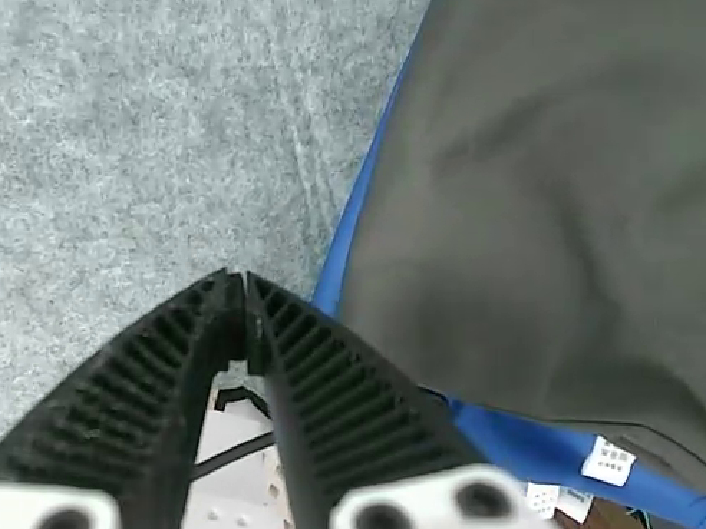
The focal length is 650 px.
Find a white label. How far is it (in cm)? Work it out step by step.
Location: (607, 462)
Endpoints: (590, 454), (629, 474)
Span in pixels = √((629 − 590)² + (474 − 454)²) = 44 px
Actual span ≈ 1.3 cm
Distance = focal length × actual span ÷ span in pixels = 650 × 1.3 ÷ 44 = 19.2 cm
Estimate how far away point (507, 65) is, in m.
0.189
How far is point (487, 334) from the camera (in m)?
0.192
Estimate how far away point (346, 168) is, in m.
0.236
